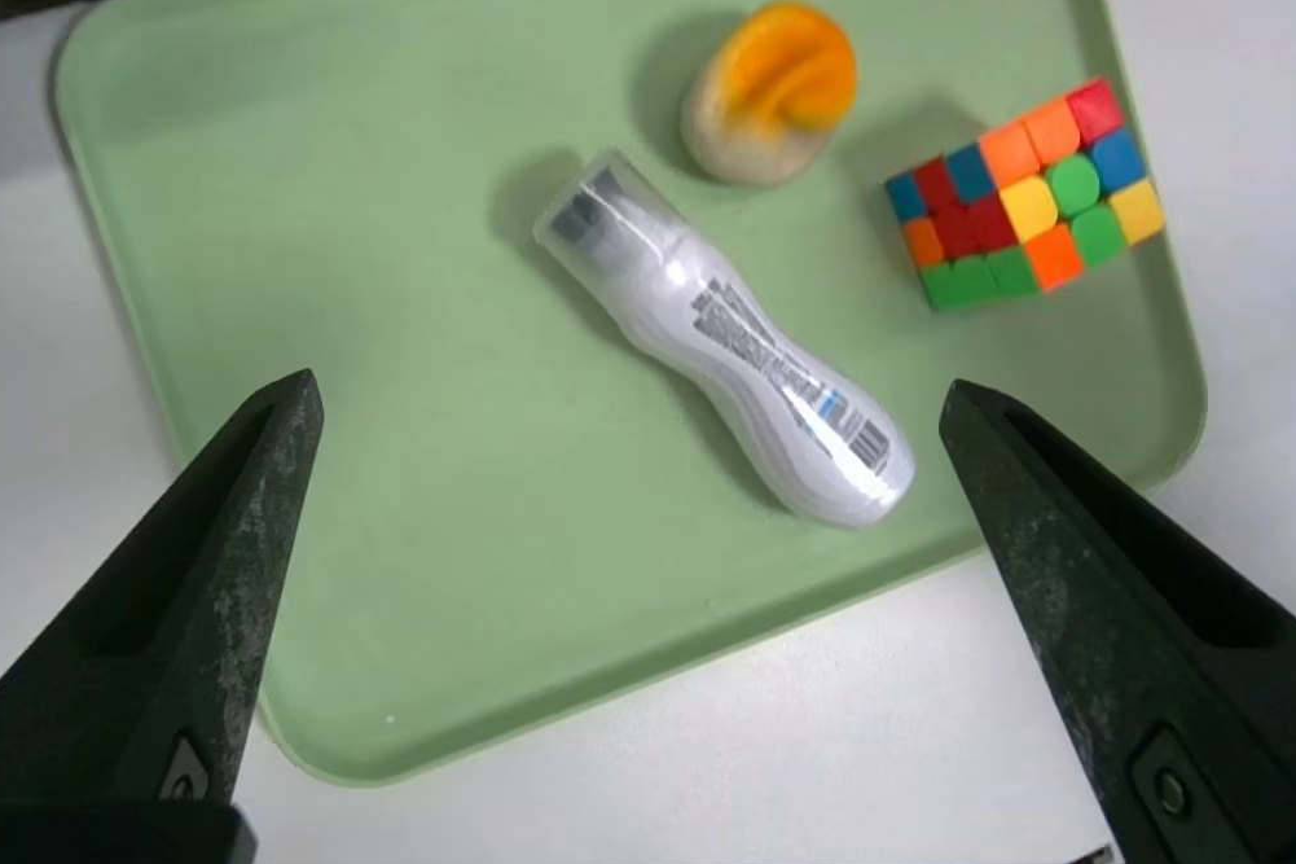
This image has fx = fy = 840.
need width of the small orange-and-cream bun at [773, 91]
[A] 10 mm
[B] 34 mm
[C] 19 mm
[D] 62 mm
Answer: [D] 62 mm
